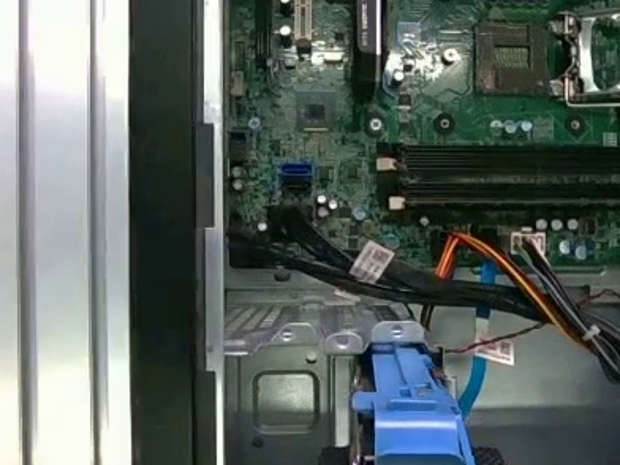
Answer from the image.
> Distance between the spot at pixel column 391, row 222 and the motherboard at column 497, row 38 please
[inches]
4.7 in
> Distance between the spot at pixel column 214, row 193 and the spot at pixel column 193, row 238 please
[inches]
0.6 in
> Distance between the spot at pixel column 103, row 158 and the spot at pixel column 136, row 83 please
[inches]
7.6 in
